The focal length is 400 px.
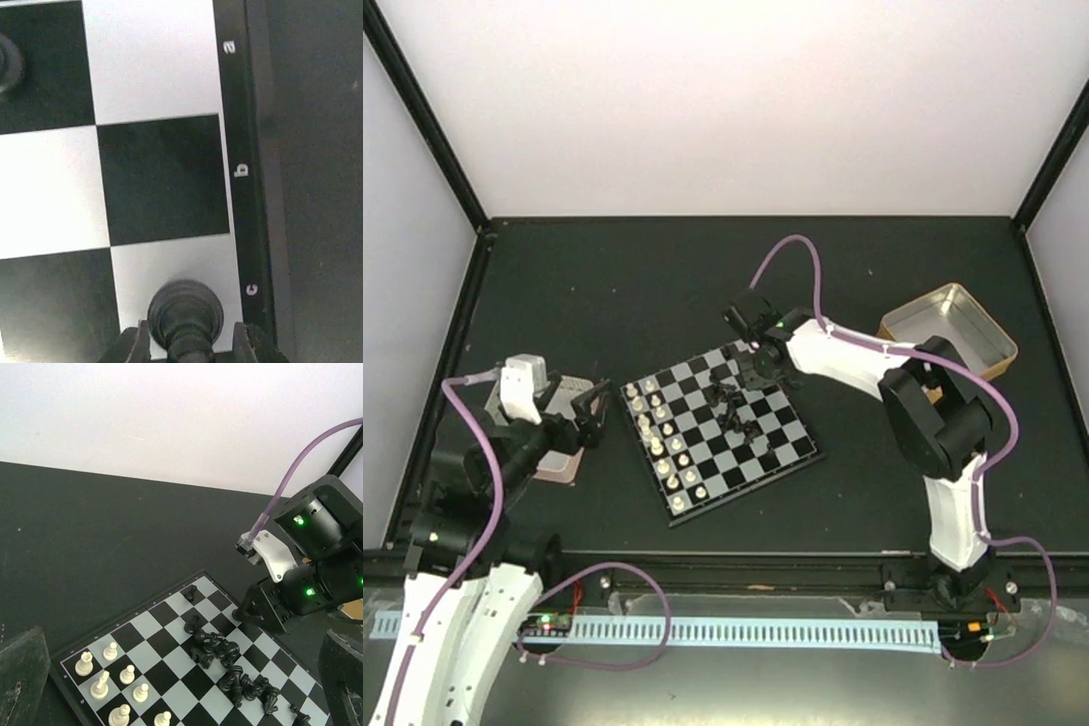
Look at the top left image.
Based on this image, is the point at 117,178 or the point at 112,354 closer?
the point at 112,354

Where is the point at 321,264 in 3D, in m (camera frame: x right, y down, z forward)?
(0.043, 0.026, 0.122)

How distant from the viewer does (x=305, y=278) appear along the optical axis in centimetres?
12.2

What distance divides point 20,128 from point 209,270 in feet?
0.199

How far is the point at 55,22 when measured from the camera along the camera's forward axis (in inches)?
4.03

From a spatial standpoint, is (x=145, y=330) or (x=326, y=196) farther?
(x=326, y=196)

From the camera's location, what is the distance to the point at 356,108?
0.122m

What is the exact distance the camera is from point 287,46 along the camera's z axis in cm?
12.1

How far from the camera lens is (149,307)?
0.104m

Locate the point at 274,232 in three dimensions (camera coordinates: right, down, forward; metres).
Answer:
(0.025, 0.014, 0.106)

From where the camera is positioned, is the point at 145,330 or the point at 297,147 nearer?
the point at 145,330

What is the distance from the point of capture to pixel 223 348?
105 millimetres

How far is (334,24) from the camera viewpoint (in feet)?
0.399

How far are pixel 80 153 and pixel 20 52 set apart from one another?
2.8cm

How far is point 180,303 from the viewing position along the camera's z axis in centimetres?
9.9

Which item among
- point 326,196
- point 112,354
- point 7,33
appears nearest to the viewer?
point 112,354

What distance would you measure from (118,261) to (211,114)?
0.045 m

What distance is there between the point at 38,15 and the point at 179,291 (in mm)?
78

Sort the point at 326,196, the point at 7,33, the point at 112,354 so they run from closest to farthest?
the point at 112,354 → the point at 7,33 → the point at 326,196

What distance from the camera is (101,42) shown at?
0.338 ft

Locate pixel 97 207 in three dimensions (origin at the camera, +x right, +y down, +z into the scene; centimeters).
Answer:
(-2.2, 0.7, 10.3)

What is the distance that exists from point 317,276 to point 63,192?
0.261ft

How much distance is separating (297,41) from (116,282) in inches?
3.43
